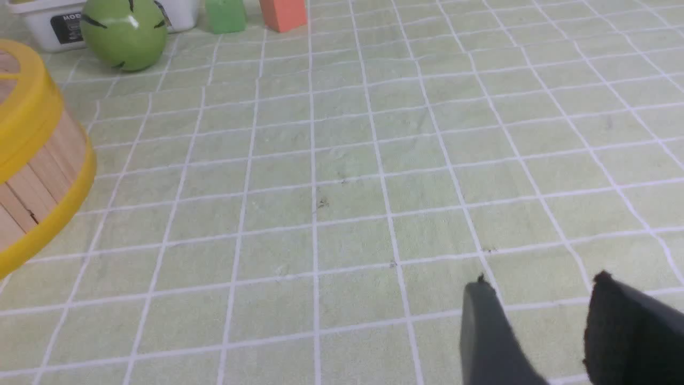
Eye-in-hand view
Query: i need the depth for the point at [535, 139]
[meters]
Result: 0.352 m
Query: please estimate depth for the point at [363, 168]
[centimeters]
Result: 35.0 cm
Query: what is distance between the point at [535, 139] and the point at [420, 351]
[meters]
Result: 0.190 m
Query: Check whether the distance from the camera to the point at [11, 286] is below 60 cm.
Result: yes
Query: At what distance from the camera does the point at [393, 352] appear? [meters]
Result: 0.242 m
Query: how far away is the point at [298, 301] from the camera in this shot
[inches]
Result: 10.7 in
